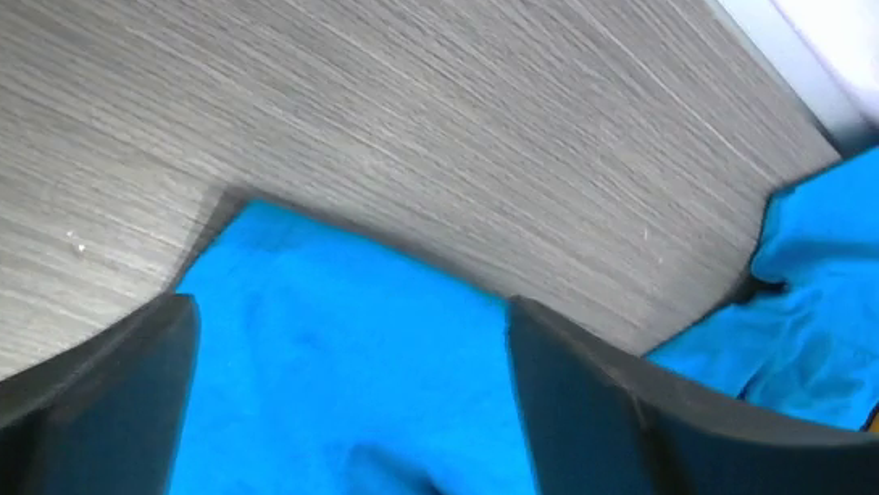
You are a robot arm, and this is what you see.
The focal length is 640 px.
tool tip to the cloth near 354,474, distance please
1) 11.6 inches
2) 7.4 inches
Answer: 2)
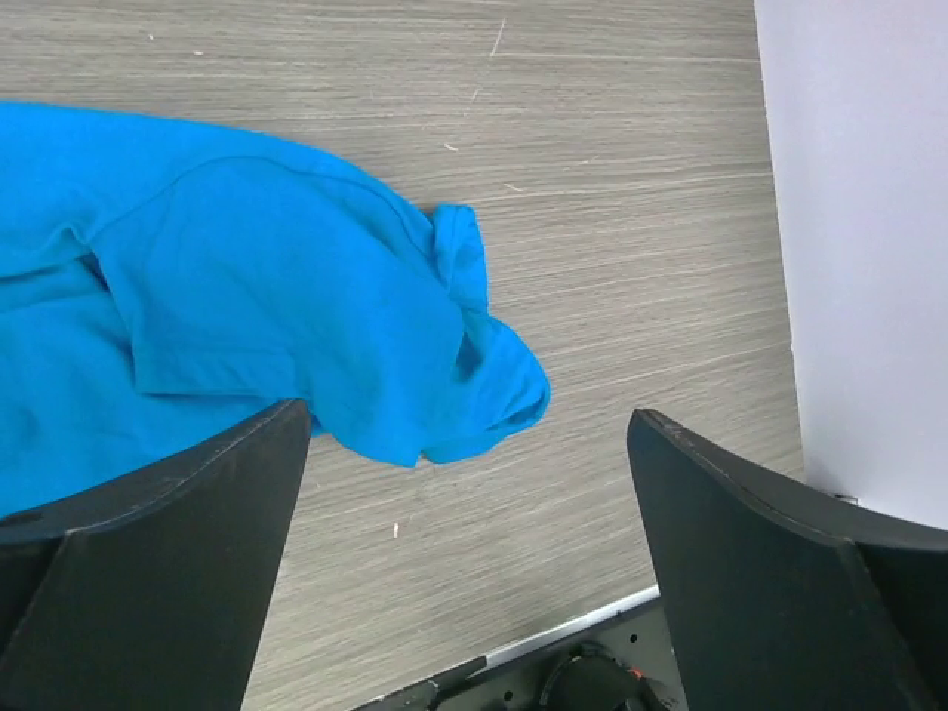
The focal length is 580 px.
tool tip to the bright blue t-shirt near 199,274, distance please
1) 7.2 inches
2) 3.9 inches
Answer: 1)
